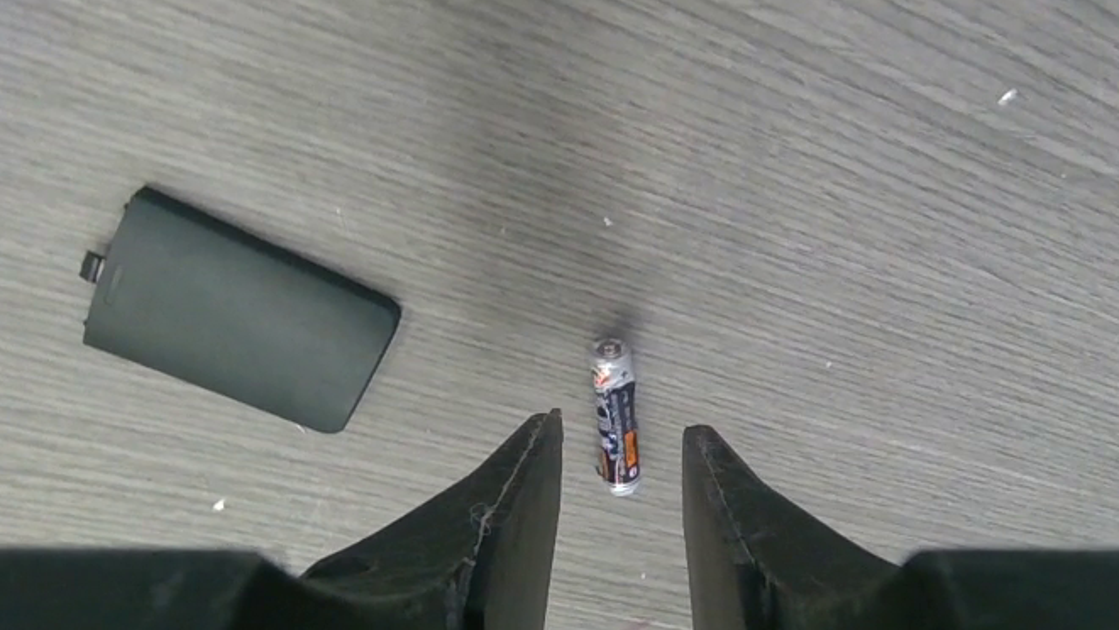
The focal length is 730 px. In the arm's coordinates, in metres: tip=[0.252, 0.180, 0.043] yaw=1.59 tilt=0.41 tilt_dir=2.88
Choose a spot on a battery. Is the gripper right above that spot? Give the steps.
Battery: pixel (611, 359)
Spot straight below the gripper: (606, 367)
Error right in the image ≈ 0.001 m
Error up in the image ≈ 0.002 m
Image right, in the arm's axes = (cos(yaw), sin(yaw)) = (cos(1.59), sin(1.59)) = (-0.019, 1.000)
Image up, in the arm's axes = (-sin(yaw), cos(yaw)) = (-1.000, -0.019)
Move = error right × image right + error up × image up = 0.001 × (-0.019, 1.000) + 0.002 × (-1.000, -0.019) = (-0.002, 0.001) m
New position = tip + move = (0.252, 0.180) + (-0.002, 0.001) = (0.250, 0.181) m
Length of the move = √((-0.002)² + 0.001²) = 0.002 m
Lined up (within 0.02 m)? 0.002 < 0.02, so yes
